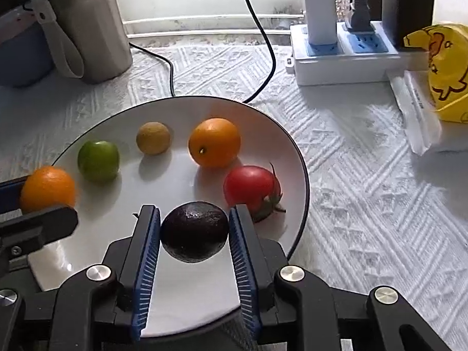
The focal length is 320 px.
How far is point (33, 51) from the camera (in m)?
0.351
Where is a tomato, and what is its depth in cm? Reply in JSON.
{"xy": [251, 188], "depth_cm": 16.4}
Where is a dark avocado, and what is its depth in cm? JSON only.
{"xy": [195, 232], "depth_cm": 10.9}
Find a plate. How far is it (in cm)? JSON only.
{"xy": [177, 298], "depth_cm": 15.1}
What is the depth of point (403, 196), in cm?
16.3
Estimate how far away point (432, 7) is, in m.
0.191
